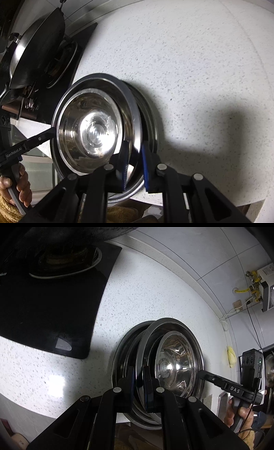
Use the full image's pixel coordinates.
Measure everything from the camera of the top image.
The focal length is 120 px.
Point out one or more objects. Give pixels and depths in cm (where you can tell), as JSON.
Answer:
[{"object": "steel lid", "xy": [33, 56]}, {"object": "bowl", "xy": [89, 129], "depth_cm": 18.7}]

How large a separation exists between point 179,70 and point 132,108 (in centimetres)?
10.1

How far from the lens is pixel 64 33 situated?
10.45 inches

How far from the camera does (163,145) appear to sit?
0.498ft

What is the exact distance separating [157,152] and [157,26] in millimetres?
252

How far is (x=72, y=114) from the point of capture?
184 mm

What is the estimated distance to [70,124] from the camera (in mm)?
184

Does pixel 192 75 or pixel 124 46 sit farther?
pixel 124 46

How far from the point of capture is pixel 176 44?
0.185m

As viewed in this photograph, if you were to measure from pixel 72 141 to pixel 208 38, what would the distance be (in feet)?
1.011

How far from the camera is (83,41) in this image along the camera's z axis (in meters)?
0.333

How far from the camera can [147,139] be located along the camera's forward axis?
14.0cm

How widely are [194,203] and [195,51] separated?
0.676ft

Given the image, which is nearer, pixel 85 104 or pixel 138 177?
pixel 138 177

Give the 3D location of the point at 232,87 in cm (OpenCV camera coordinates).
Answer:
(13.8, -3.4, 13.0)

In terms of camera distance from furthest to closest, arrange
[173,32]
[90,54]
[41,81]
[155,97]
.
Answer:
[41,81]
[90,54]
[173,32]
[155,97]

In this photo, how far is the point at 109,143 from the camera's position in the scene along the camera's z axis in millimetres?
169

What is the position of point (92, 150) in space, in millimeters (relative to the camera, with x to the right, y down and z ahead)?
(-72, 63, 178)
